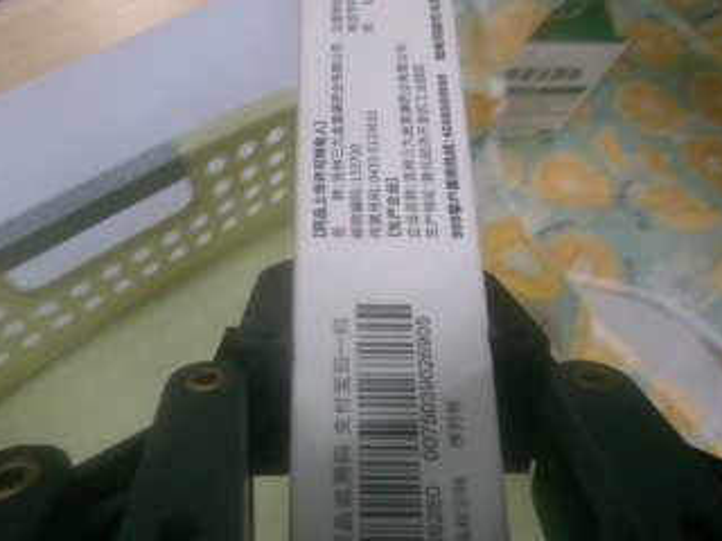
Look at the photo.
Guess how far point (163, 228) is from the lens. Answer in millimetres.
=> Maybe 214 mm.
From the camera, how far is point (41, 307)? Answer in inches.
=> Around 7.8 in.
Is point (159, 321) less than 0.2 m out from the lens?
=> No.
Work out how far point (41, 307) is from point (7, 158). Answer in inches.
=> roughly 4.9 in
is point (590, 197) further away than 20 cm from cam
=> Yes.
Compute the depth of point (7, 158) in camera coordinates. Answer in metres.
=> 0.266 m from the camera.
